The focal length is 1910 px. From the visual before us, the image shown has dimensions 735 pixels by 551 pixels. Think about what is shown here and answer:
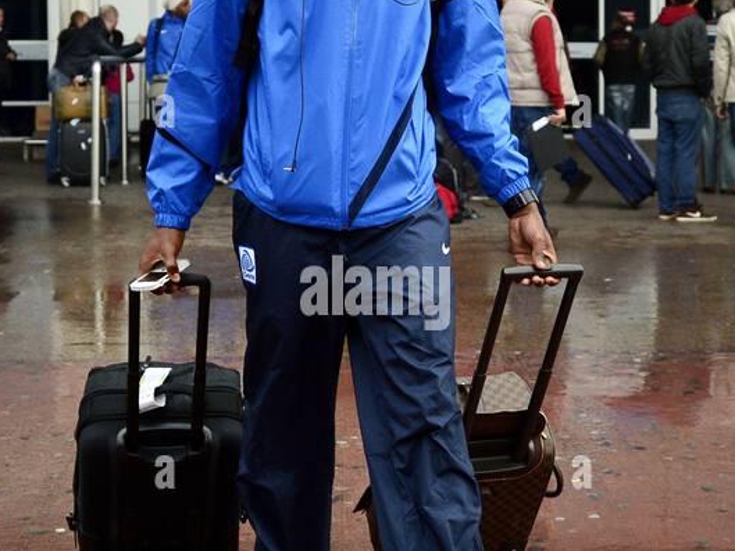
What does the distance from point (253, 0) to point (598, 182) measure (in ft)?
52.2

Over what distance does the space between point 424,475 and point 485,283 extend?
7.66 metres

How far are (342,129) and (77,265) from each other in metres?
8.60

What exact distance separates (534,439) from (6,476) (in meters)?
2.36

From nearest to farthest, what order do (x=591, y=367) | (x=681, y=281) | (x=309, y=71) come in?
1. (x=309, y=71)
2. (x=591, y=367)
3. (x=681, y=281)

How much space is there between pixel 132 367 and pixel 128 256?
8.51 metres

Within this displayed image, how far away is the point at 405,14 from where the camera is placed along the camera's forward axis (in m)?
4.05

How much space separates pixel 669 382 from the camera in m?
8.20

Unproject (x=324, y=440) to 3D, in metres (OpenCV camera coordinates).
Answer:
(-0.10, 0.37, 4.27)

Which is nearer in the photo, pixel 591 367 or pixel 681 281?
pixel 591 367

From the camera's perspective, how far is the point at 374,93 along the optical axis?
13.1 feet

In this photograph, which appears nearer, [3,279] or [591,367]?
[591,367]

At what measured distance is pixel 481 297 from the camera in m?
11.0

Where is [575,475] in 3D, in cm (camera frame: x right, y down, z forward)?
(70, 68, 642)

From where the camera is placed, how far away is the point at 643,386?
8.10 m

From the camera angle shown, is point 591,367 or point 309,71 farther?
point 591,367

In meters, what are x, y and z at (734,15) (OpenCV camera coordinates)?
(2.82, -1.99, 14.78)

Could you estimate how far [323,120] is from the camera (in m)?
4.00

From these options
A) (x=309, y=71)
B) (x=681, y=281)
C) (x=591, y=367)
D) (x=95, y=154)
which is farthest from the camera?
(x=95, y=154)

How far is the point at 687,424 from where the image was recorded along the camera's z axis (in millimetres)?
7298

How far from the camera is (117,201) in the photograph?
17461 mm

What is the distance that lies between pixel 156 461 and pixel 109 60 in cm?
1322

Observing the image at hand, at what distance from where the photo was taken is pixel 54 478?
251 inches
